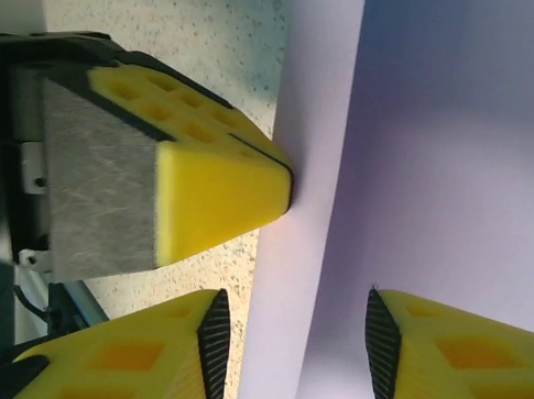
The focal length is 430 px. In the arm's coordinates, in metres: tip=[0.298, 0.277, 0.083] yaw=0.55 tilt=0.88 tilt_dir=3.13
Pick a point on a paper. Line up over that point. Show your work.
Paper: at (489, 189)
Spot straight below the gripper: (457, 245)
Error right in the image ~ 0.011 m
Error up in the image ~ 0.020 m
Image right, in the arm's axes = (cos(yaw), sin(yaw)) = (cos(0.55), sin(0.55)) = (0.853, 0.523)
Image up, in the arm's axes = (-sin(yaw), cos(yaw)) = (-0.523, 0.853)
Move = error right * image right + error up * image up = 0.011 * (0.853, 0.523) + 0.020 * (-0.523, 0.853) = (-0.001, 0.023) m
Goal = tip + move = (0.298, 0.277) + (-0.001, 0.023) = (0.297, 0.300) m
Length of the move = sqrt((-0.001)**2 + 0.023**2) = 0.023 m
Lined up before the move (within 0.02 m)? 0.023 >= 0.02, so no
